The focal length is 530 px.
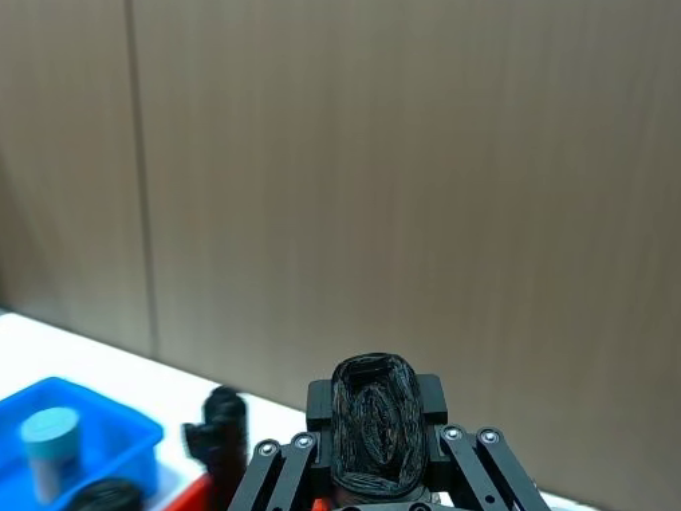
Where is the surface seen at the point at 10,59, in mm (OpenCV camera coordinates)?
(-438, -261, 701)

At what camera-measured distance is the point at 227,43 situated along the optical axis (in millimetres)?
563

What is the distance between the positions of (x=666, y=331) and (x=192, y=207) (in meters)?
0.526

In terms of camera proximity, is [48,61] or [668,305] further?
[48,61]

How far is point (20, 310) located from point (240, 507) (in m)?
0.888

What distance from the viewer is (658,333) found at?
0.464 meters

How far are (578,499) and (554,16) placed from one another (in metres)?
0.476

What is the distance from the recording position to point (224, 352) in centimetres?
70.3

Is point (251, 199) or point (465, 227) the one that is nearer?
point (465, 227)

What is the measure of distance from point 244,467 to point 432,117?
34.8 centimetres

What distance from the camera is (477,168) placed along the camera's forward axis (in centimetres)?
48.9

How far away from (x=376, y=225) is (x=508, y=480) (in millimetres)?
433

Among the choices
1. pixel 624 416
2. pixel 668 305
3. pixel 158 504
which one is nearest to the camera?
pixel 668 305

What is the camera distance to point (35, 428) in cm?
50.1

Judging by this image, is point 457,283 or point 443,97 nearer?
point 443,97

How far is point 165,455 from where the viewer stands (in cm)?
60.3

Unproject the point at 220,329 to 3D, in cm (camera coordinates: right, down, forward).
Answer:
(-15.4, 9.5, 69.4)

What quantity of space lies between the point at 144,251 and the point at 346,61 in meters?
0.380

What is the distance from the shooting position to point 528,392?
1.759ft

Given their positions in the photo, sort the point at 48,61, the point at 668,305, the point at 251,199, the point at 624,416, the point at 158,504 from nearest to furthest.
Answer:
the point at 668,305
the point at 624,416
the point at 158,504
the point at 251,199
the point at 48,61

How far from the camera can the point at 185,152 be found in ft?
2.071

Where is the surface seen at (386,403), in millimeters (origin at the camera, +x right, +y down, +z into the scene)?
(13, 41, 147)

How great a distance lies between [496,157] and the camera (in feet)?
1.569
